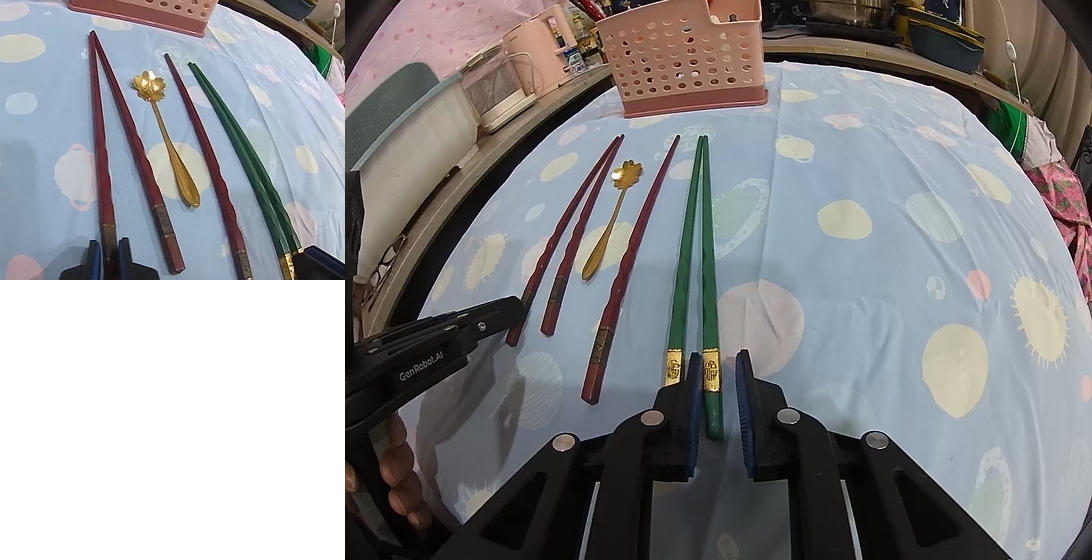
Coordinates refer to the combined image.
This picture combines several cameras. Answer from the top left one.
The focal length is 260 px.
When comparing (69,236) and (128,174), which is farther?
(128,174)

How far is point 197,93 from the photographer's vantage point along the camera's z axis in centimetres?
24.0

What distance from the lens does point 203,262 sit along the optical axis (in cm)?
13.6

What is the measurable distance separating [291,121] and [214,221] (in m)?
0.187

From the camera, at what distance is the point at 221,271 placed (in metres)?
0.137

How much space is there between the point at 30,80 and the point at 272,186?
20.6cm

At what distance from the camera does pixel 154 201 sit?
0.146m

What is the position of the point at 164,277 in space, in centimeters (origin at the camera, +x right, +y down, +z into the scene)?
(-0.2, 7.1, 12.2)

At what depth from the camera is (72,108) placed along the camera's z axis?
0.568ft

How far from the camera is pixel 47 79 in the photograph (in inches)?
7.20

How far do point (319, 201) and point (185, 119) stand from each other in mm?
151

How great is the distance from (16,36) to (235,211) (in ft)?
0.808

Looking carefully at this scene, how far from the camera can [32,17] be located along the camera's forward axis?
23.7cm

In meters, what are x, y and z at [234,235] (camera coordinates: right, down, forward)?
(0.041, 0.058, 0.154)

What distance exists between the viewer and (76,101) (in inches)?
7.02

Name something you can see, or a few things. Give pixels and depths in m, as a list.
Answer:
- gold spoon [166,135]: 0.188 m

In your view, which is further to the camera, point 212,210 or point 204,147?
point 204,147

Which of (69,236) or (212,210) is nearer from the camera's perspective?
(69,236)
